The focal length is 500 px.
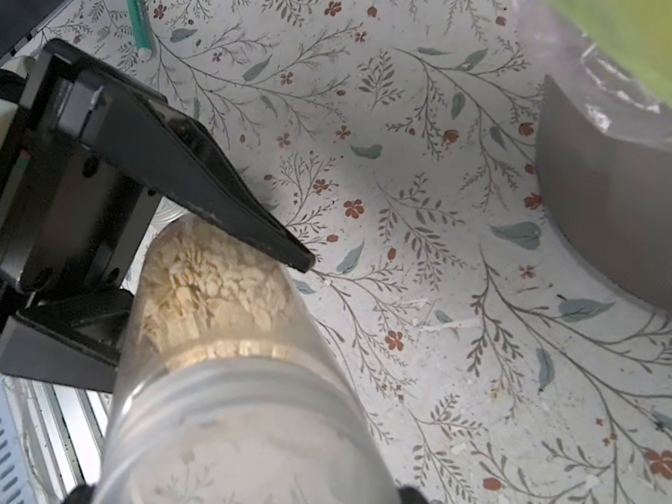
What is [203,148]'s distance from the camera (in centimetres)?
18.3

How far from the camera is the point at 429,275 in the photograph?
0.40 metres

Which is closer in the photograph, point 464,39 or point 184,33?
point 464,39

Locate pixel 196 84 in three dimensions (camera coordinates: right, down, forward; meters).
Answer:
(-0.147, -0.163, 0.500)

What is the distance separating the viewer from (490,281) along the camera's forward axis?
0.39 metres

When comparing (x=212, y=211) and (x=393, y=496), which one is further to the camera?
(x=212, y=211)

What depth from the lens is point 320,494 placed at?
0.281 ft

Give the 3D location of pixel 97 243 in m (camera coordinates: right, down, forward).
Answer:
(-0.090, -0.003, 0.177)

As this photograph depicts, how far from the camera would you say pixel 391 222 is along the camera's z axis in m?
0.41

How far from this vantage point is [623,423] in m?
0.34

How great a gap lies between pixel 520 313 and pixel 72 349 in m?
0.30

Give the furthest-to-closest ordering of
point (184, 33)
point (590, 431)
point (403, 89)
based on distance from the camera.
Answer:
point (184, 33) → point (403, 89) → point (590, 431)

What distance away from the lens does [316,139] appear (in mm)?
449

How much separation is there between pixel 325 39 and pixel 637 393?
14.01 inches

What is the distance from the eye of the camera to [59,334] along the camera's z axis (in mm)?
152

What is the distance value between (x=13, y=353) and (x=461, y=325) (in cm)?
30.0

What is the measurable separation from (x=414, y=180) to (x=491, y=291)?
0.10 metres

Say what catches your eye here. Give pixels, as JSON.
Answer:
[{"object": "oatmeal", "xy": [208, 279]}]
